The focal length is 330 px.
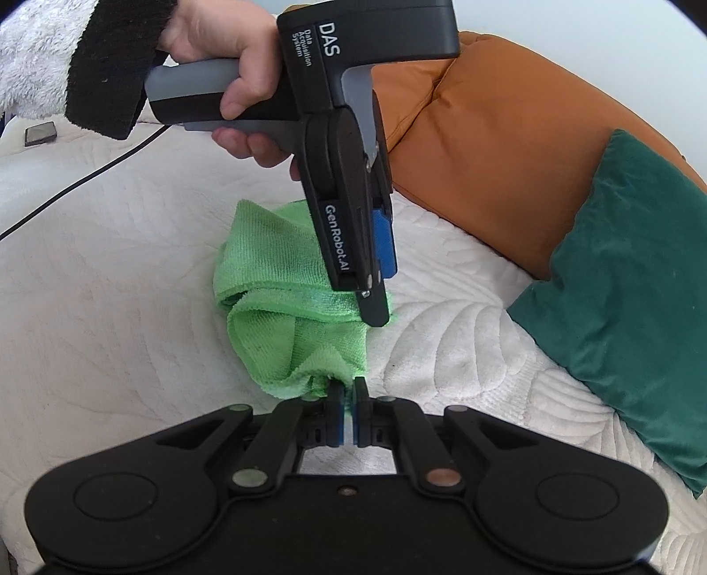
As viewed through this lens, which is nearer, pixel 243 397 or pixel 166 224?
pixel 243 397

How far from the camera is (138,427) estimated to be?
12.8cm

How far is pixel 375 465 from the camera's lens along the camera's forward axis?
14.9 centimetres

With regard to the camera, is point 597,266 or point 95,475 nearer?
point 95,475

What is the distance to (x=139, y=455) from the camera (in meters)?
0.055

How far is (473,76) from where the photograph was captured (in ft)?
1.453

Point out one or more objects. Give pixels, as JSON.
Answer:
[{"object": "bright green microfibre towel", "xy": [283, 310]}, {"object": "black cable", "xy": [75, 185]}]

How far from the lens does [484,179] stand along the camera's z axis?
1.401 ft

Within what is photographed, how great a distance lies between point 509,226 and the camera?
408 millimetres

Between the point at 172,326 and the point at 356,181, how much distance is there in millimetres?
139

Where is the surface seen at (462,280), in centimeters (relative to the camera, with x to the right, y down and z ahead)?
(11.9, -2.6, 32.7)

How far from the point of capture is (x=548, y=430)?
0.205 metres

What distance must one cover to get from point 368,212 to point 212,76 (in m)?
0.115

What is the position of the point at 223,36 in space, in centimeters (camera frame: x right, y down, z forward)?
(-6.2, -13.4, 11.3)

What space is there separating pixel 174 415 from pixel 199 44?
19.5 cm

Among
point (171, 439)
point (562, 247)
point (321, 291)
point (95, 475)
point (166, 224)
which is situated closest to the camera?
point (95, 475)

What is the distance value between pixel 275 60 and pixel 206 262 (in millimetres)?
164

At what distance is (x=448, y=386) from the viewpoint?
0.208 m
